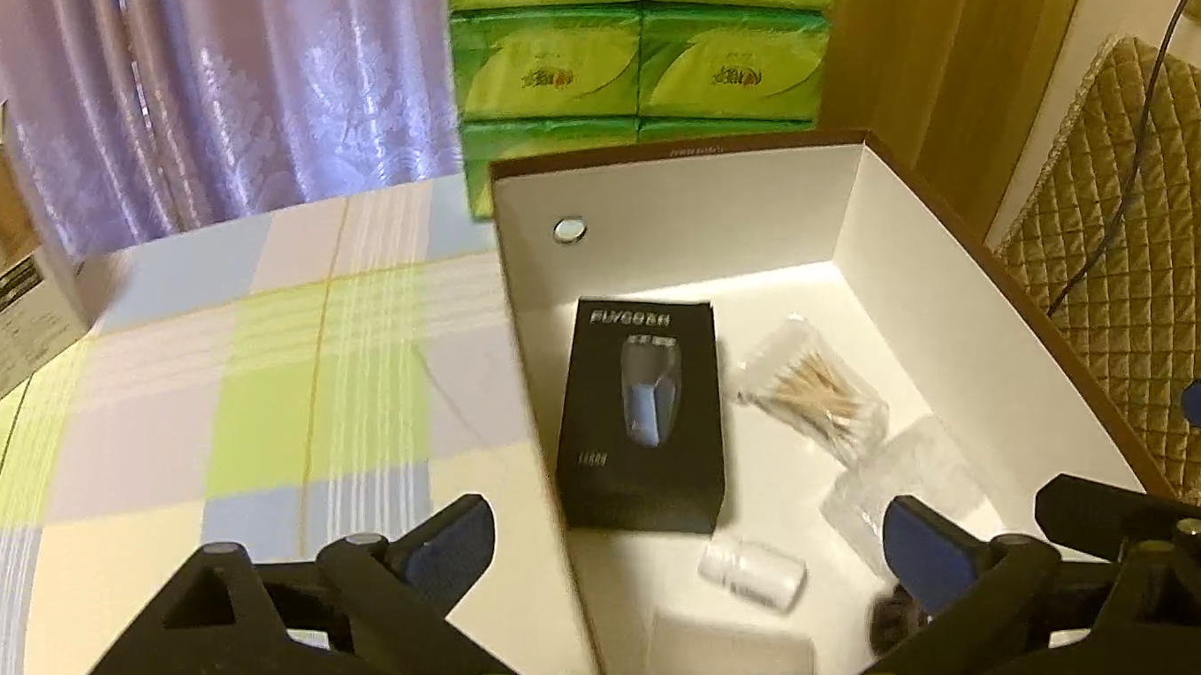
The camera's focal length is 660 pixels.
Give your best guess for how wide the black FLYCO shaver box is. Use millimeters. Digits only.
79
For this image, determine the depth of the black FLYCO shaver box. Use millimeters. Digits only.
320
